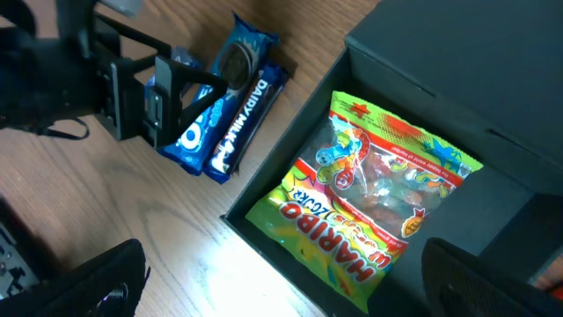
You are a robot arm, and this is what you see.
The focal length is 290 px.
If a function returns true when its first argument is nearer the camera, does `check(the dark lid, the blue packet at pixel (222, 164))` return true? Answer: yes
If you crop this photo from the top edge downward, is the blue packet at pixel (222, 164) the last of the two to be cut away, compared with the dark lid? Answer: yes
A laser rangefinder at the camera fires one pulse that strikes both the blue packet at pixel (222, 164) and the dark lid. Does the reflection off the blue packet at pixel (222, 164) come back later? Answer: yes
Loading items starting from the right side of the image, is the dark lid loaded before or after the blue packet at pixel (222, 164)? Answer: before
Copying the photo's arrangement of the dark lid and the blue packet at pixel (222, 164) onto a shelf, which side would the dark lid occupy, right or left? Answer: right
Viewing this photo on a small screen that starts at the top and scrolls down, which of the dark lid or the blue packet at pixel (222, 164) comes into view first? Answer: the dark lid
